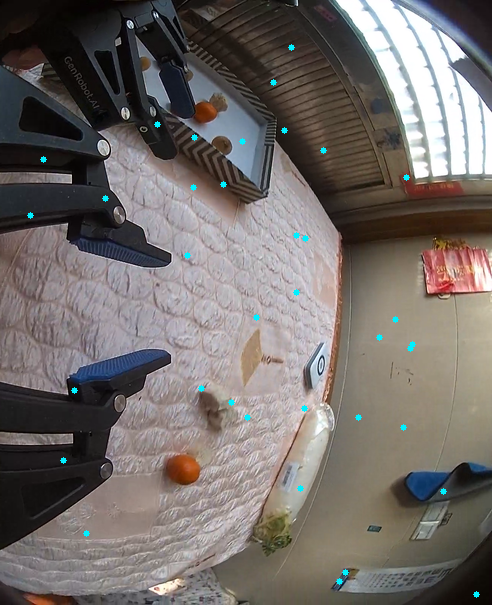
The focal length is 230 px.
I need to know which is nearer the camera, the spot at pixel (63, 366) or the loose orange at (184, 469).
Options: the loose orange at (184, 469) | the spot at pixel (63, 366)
the spot at pixel (63, 366)

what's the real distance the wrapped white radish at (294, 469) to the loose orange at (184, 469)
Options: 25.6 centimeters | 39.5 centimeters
25.6 centimeters

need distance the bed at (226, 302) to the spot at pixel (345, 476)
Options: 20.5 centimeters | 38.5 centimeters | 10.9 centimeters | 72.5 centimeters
72.5 centimeters

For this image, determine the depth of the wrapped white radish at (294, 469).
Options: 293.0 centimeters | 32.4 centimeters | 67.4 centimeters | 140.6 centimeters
32.4 centimeters

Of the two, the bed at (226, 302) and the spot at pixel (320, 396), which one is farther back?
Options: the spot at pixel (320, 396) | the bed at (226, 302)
the spot at pixel (320, 396)

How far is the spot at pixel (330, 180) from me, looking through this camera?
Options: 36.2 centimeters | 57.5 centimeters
57.5 centimeters

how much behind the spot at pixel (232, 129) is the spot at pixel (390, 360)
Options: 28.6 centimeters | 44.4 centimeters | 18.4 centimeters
28.6 centimeters

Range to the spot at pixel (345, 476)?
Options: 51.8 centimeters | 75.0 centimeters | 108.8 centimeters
51.8 centimeters

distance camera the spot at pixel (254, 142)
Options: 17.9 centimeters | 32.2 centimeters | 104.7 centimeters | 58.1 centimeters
32.2 centimeters

